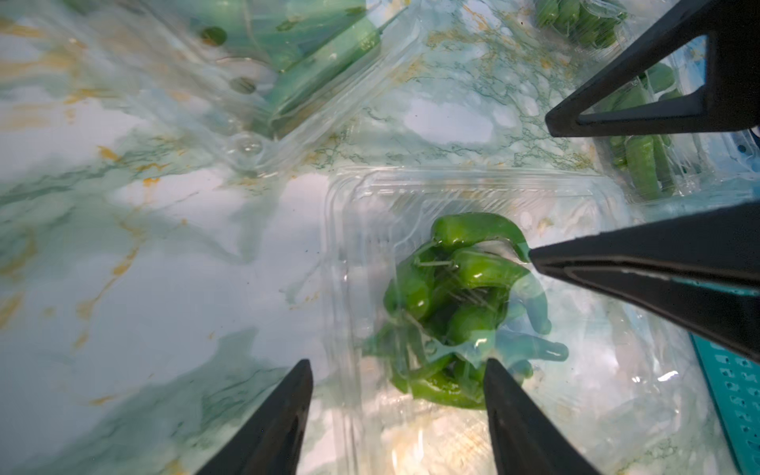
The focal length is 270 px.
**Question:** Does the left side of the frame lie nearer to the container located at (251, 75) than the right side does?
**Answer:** Yes.

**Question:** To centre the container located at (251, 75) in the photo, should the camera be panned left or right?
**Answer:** Left.

